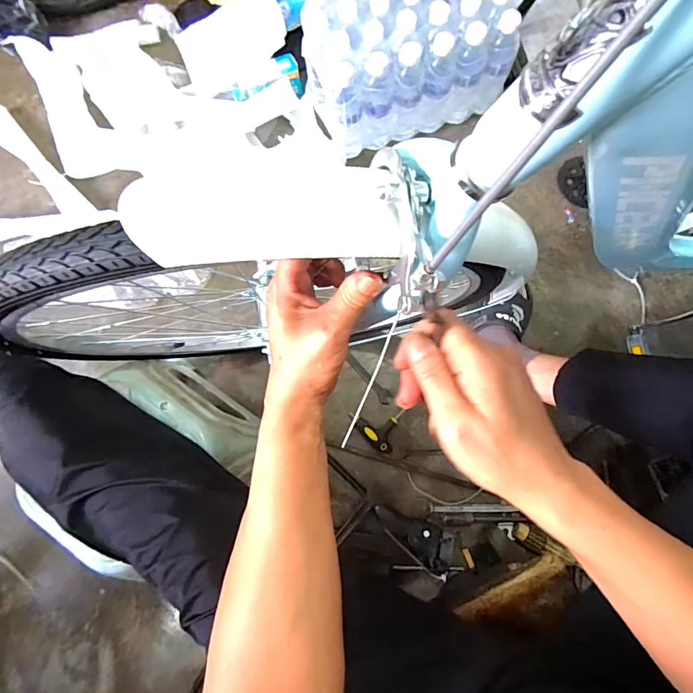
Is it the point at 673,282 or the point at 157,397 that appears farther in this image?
the point at 673,282

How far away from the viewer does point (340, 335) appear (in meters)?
0.315

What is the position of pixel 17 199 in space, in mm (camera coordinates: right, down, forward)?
(-690, -312, 959)

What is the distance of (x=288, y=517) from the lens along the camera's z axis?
32.1 cm

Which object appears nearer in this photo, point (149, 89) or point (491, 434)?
point (491, 434)

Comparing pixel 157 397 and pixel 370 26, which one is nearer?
pixel 157 397

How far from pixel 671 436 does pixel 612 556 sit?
0.385 m

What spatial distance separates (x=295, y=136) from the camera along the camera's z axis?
92.0 centimetres

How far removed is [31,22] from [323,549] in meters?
1.253

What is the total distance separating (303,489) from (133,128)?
91.5cm

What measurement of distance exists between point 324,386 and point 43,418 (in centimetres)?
38.4

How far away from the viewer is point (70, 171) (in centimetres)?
91.6

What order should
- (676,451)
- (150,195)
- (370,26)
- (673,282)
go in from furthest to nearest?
1. (673,282)
2. (370,26)
3. (676,451)
4. (150,195)

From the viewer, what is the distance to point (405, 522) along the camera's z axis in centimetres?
74.0

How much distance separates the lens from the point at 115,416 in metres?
0.576

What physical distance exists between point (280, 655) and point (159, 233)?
27.4cm

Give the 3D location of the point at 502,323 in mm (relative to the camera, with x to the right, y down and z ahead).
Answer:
(264, -38, 714)

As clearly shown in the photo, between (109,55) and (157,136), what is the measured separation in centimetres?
19.6

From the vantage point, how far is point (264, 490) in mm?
332

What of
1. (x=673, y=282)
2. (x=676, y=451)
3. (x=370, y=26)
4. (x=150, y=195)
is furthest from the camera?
(x=673, y=282)

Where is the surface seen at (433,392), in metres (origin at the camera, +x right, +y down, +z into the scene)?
(0.055, 0.029, 0.270)

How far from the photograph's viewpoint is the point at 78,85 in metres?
0.923

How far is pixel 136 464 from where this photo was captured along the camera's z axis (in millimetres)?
538
